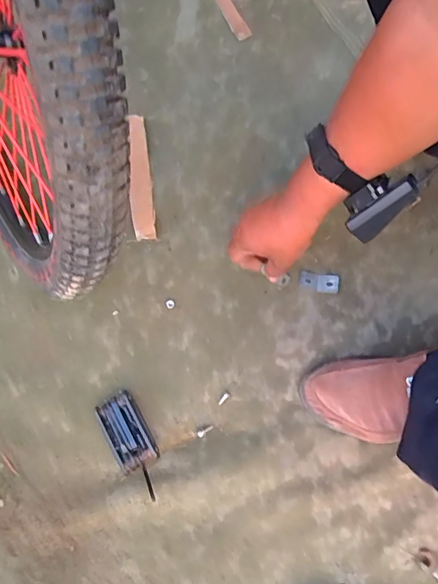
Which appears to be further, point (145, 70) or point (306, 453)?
point (145, 70)

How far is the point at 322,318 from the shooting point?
601 millimetres

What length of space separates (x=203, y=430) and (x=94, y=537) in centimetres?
16.6

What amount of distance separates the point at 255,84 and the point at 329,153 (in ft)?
1.196

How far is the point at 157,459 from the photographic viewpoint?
535 millimetres

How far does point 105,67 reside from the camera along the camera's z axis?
26.5 centimetres

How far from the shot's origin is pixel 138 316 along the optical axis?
0.599m

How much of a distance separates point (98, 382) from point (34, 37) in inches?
16.09

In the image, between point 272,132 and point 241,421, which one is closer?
point 241,421

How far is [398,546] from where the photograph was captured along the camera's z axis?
1.676ft

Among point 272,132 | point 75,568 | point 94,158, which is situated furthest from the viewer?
point 272,132

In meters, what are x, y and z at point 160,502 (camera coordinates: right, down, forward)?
(-0.066, 0.238, 0.512)

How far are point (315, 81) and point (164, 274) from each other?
40.1 cm

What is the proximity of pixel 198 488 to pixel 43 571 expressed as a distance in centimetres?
18.7

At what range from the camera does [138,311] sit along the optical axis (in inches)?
23.64

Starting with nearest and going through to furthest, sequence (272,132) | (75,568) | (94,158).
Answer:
(94,158) → (75,568) → (272,132)

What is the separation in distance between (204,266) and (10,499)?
1.191 feet

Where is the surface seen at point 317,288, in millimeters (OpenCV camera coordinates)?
(133, -4, 613)

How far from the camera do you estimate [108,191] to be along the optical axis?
12.18 inches

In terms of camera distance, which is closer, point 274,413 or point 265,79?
point 274,413

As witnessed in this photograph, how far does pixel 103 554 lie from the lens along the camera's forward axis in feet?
1.657

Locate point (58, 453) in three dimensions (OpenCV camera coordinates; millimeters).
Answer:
(-190, 192, 539)

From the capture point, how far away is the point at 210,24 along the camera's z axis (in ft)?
2.533
